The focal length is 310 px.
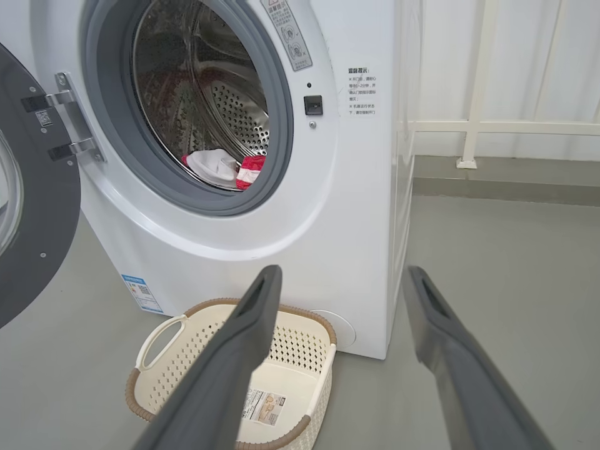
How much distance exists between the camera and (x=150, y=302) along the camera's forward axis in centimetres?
72.3

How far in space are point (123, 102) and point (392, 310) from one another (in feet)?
1.832

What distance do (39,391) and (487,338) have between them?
0.895 metres

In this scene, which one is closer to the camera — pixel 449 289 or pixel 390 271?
pixel 390 271

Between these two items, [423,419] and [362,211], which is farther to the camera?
[423,419]

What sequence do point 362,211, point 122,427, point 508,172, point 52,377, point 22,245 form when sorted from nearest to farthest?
1. point 362,211
2. point 22,245
3. point 122,427
4. point 52,377
5. point 508,172

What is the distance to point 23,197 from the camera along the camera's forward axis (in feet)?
1.470

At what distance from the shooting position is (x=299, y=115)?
0.375m

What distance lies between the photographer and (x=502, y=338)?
1.840 ft

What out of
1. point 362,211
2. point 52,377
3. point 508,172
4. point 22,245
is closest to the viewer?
point 362,211

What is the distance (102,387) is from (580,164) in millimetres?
1593

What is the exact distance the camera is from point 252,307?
81mm

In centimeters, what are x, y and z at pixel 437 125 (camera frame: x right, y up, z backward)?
(47.6, 34.4, -102.5)

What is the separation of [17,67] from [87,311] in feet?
2.000

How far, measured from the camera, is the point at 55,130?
0.478 metres

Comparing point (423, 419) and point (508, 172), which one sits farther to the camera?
point (508, 172)

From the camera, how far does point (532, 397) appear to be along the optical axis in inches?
18.02

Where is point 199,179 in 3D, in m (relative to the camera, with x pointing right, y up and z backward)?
(-0.183, 0.083, -0.578)

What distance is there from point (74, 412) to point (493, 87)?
1.412m

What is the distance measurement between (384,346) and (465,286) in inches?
12.10

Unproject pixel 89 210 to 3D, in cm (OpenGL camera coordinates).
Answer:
(-39.8, 2.8, -61.3)

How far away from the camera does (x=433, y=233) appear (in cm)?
89.4

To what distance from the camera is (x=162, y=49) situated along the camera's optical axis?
0.603 m
